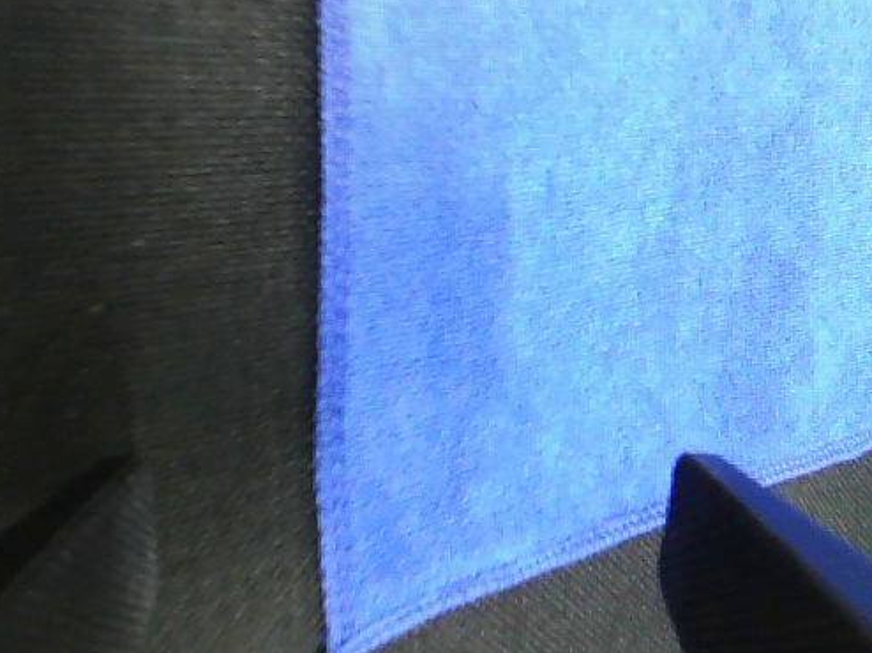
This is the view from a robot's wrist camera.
[INFO] Euclidean distance to the towel at (643,170) from fingertips (centimeters): 9.5
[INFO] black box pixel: Not in this picture
